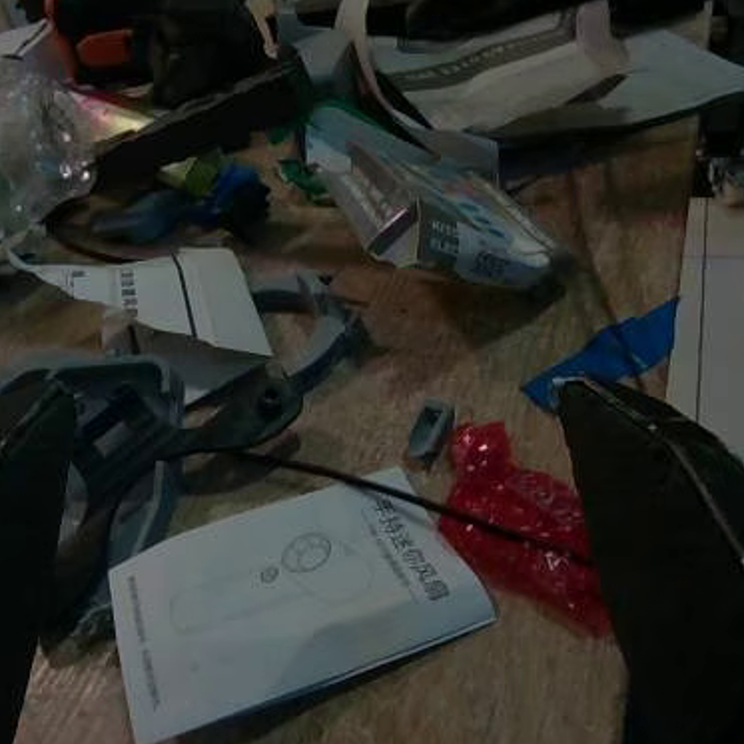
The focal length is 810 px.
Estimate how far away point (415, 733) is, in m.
0.174
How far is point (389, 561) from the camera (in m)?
0.205
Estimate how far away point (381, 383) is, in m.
0.265
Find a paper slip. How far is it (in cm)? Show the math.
Position in the image: (278, 601)
Edges: (120, 654), (447, 546)
Apparent size = √((447 − 120)² + (654 − 546)²) = 344 px
True size ≈ 8.6 cm
Depth = focal length × true size ÷ apparent size = 810 × 8.6 ÷ 344 = 20.2 cm
